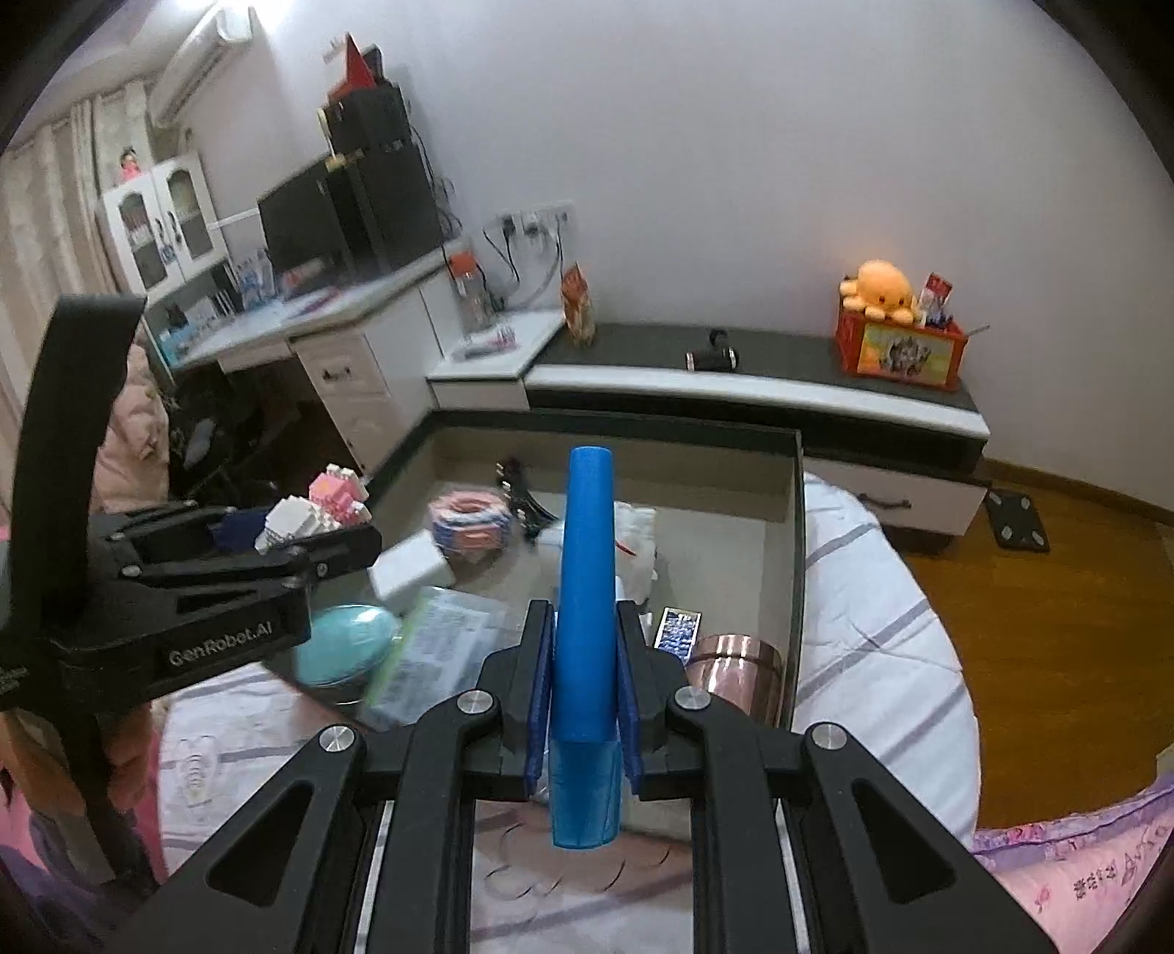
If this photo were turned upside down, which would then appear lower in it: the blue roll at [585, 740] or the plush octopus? the plush octopus
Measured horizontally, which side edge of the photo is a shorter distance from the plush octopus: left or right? right
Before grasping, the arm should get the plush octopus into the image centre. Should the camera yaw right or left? right
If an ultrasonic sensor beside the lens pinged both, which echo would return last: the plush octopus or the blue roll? the plush octopus
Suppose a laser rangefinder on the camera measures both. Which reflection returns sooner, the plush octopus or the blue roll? the blue roll
